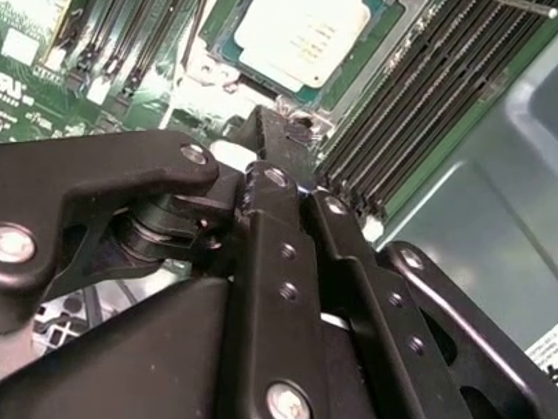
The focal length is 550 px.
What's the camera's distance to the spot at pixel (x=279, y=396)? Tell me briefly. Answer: Roughly 6.6 cm.
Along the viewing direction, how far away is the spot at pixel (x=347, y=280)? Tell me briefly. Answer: Close to 10.4 cm.
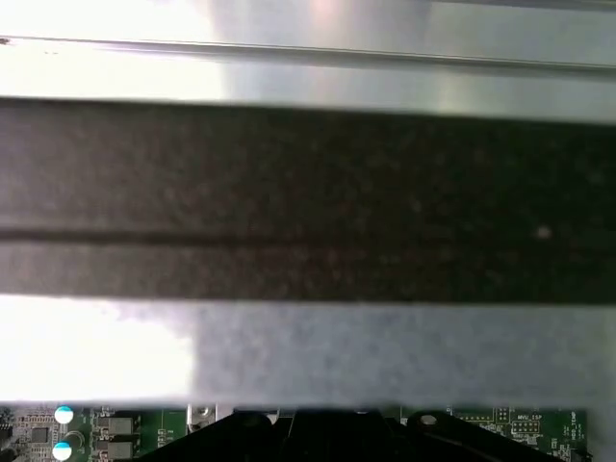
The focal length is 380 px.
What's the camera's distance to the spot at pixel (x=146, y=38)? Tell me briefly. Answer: Roughly 19.6 cm.
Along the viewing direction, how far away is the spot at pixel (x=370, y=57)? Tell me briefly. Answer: Close to 20.9 cm.
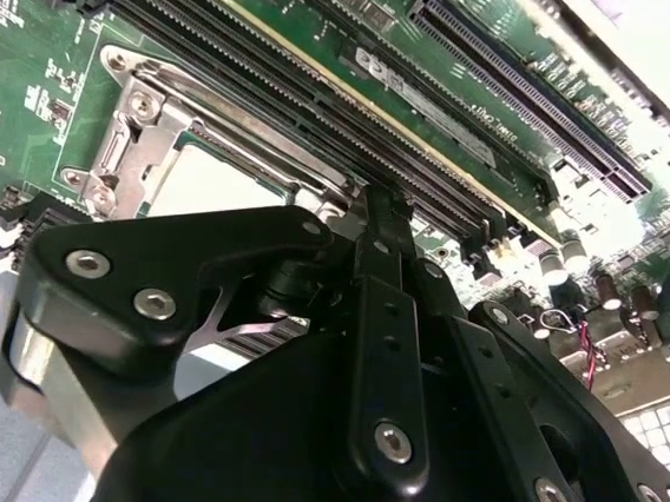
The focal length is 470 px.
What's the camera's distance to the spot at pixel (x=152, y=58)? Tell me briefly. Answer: Roughly 13.5 cm.
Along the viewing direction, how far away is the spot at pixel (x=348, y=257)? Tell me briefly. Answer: Close to 11.6 cm.
